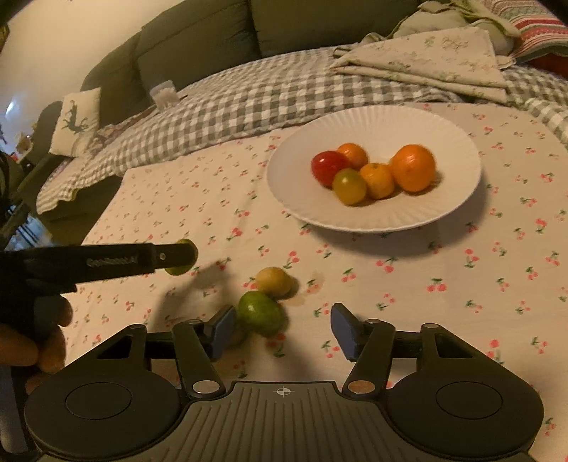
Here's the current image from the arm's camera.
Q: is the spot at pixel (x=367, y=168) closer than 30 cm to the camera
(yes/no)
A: Yes
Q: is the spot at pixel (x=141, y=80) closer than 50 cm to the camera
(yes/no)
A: No
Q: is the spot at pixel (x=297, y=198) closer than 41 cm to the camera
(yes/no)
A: Yes
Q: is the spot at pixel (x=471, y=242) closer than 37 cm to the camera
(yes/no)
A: Yes
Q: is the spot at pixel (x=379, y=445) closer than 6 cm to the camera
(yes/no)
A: Yes
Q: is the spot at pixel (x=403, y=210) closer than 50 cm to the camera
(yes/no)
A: Yes
